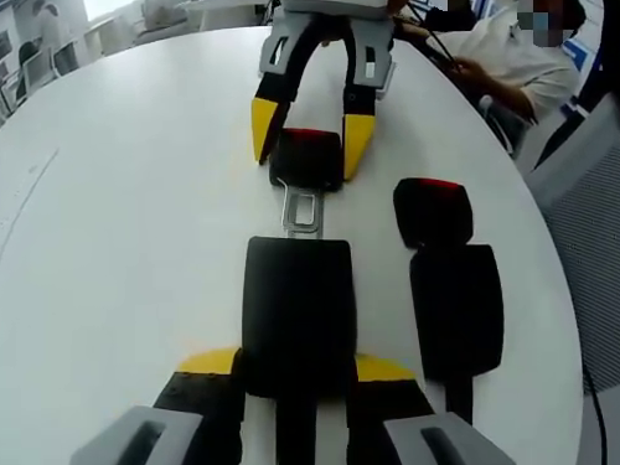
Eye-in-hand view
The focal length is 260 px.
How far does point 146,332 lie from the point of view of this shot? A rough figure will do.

118 mm

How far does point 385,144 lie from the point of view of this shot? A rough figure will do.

224 mm

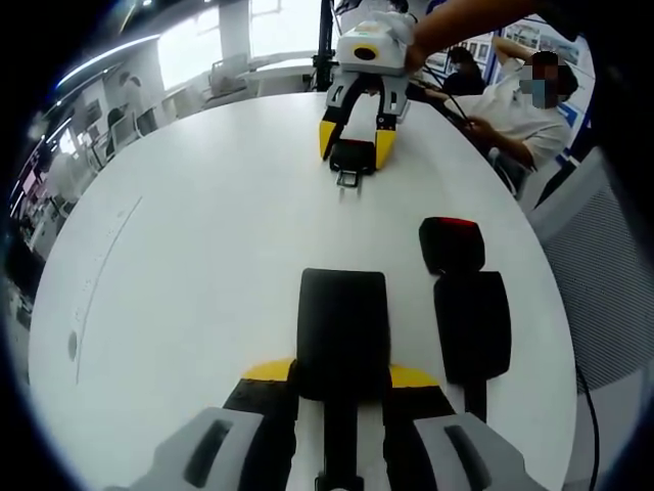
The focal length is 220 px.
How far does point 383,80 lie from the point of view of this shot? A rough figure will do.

191 mm

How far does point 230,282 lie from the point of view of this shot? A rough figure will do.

152 mm

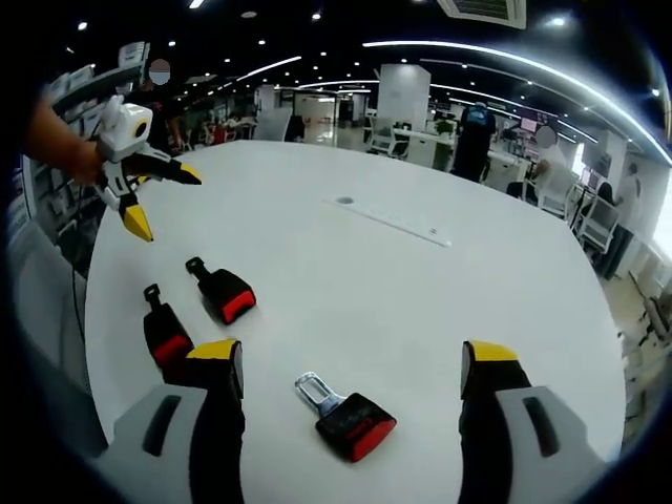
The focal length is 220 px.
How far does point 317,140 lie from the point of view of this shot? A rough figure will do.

4990 mm

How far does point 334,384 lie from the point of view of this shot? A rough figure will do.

173 mm

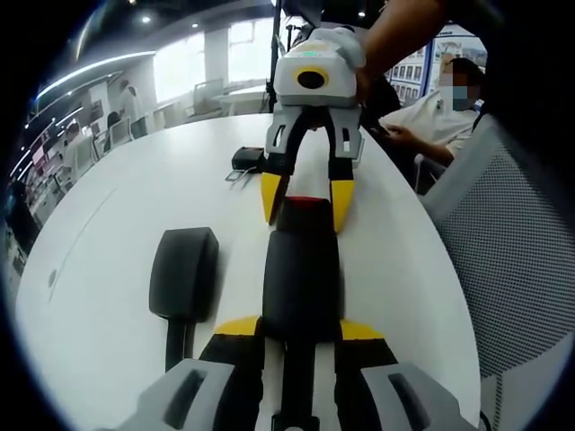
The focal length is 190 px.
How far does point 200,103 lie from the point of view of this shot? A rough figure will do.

2456 mm

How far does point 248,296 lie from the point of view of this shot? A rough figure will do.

136 mm

